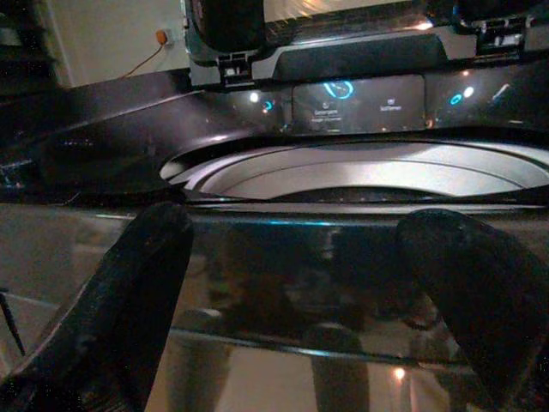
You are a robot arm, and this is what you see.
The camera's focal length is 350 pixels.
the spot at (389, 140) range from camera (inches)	21
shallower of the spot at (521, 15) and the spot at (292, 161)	spot at (521, 15)
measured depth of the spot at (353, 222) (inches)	5
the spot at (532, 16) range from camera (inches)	16
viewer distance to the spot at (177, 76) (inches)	19
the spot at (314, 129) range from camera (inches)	20
